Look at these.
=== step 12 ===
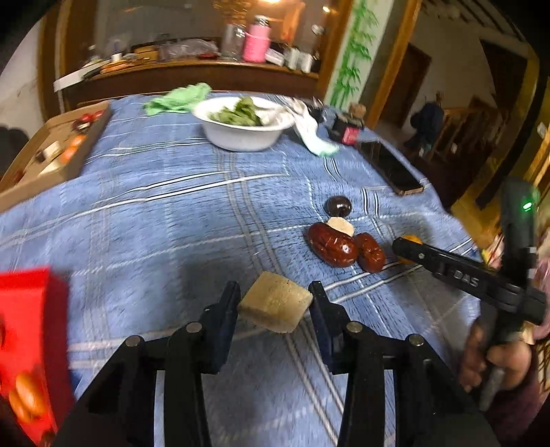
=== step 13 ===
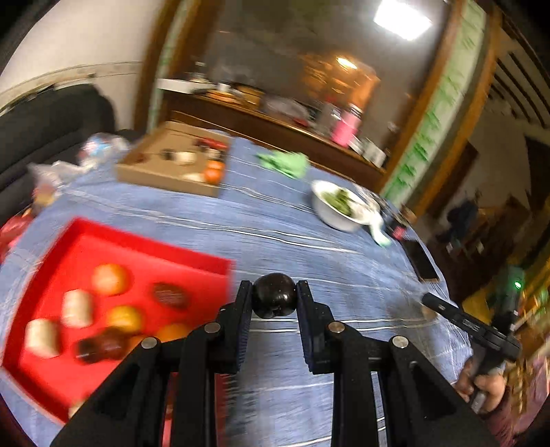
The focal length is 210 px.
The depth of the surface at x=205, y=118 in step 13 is 86 cm.
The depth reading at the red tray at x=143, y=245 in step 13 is 22 cm.
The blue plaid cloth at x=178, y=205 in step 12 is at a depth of 20 cm.
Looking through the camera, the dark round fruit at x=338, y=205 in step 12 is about 23 cm away.
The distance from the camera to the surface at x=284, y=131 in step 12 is 36 cm.
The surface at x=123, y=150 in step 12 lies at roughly 25 cm from the camera.
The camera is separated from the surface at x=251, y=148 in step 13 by 62 cm.
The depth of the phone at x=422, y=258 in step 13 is 47 cm.
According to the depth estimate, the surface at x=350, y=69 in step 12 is 66 cm from the camera.
